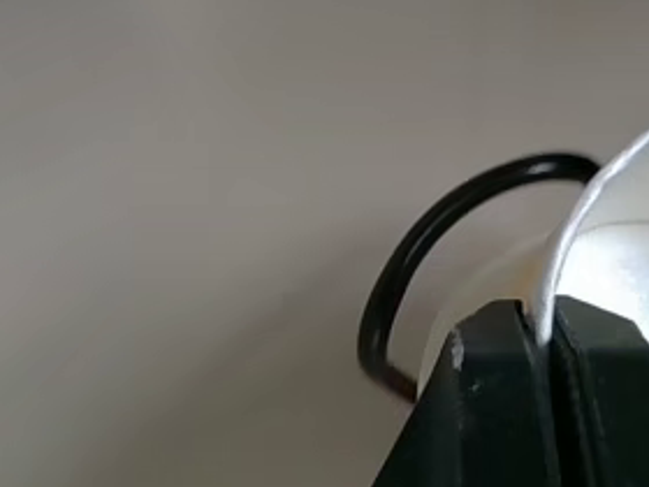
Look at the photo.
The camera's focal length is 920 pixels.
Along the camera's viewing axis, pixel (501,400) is 70 millimeters out.
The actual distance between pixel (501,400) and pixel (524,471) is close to 8 millimeters.
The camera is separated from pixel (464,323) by 83 millimeters.
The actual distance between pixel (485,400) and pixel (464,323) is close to 13 millimeters.
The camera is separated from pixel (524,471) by 64 millimeters.
